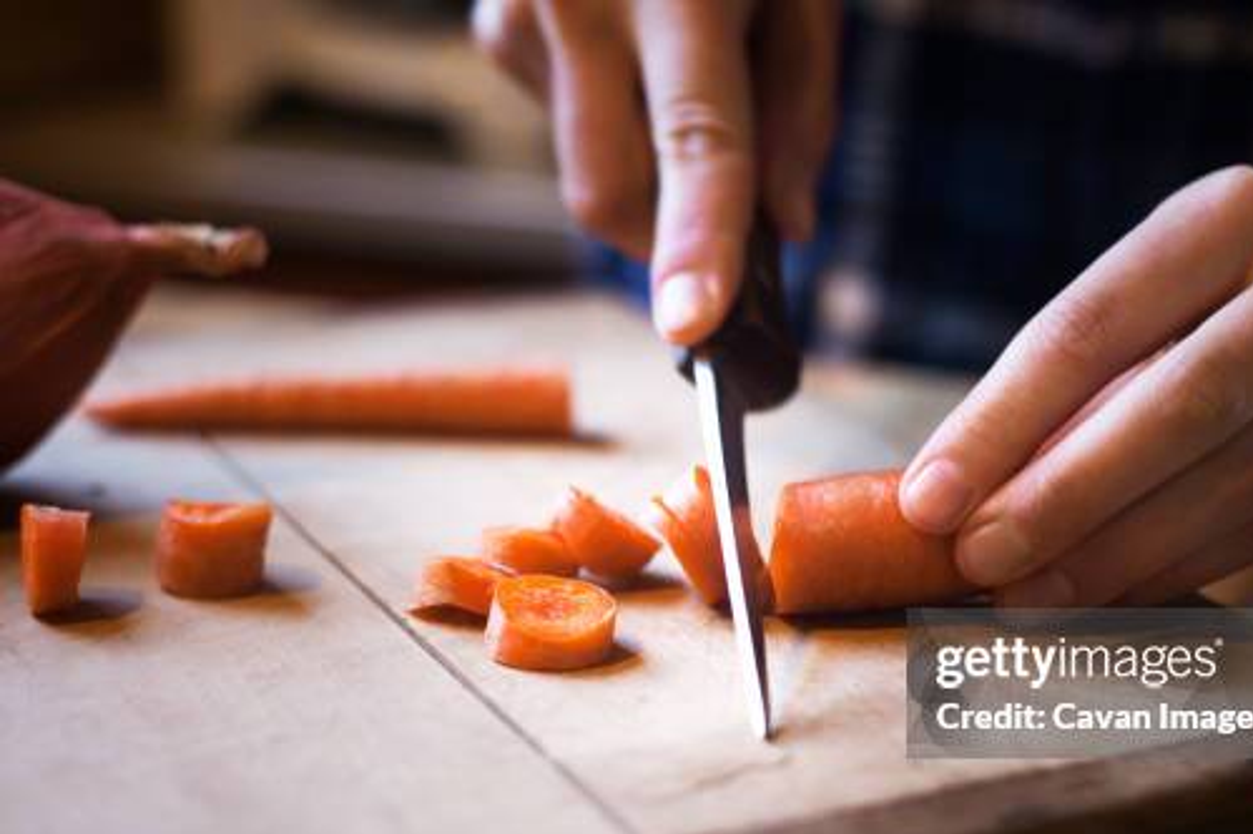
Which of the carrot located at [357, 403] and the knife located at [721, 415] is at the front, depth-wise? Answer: The knife.
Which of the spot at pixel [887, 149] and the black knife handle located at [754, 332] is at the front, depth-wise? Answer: The black knife handle located at [754, 332].
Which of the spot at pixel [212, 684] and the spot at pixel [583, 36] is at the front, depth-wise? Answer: The spot at pixel [212, 684].
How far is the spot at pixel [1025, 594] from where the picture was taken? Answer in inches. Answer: 21.8 inches.
